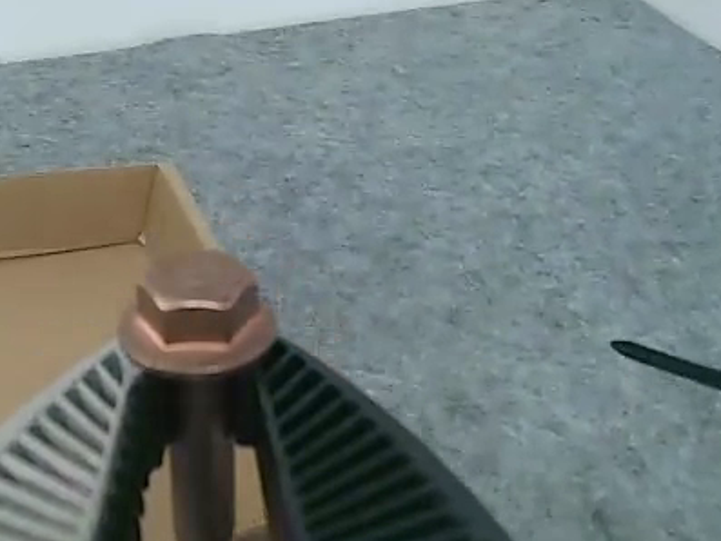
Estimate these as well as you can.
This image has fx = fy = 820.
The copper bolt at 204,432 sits 11.4 cm from the camera.
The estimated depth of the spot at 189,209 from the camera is 28.7 cm.
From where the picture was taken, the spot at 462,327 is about 30.8 cm away.
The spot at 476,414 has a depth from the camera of 27.9 cm.
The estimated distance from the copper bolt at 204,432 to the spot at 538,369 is 20.5 cm.
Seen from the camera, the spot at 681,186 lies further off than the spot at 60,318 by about 14.5 cm.
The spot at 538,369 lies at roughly 30.0 cm from the camera.
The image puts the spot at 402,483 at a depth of 9.1 cm.
